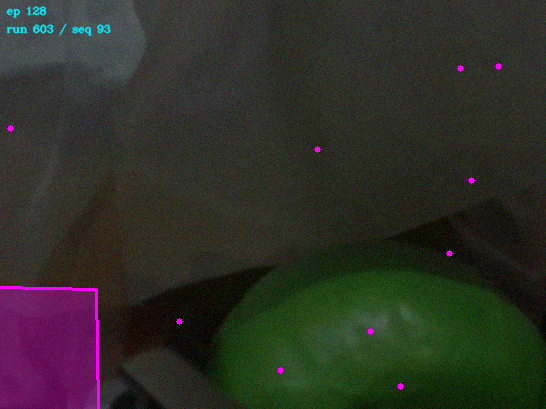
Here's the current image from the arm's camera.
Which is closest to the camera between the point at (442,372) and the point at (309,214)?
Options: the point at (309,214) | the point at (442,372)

the point at (442,372)

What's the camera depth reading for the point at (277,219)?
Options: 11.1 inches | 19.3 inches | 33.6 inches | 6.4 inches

6.4 inches

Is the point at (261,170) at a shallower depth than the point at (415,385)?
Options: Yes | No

No

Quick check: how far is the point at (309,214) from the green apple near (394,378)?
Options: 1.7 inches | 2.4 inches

1.7 inches

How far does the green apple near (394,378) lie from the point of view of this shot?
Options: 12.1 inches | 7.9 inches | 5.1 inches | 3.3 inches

5.1 inches

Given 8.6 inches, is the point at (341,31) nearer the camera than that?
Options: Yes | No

Yes

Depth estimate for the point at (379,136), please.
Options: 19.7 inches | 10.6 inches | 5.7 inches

5.7 inches

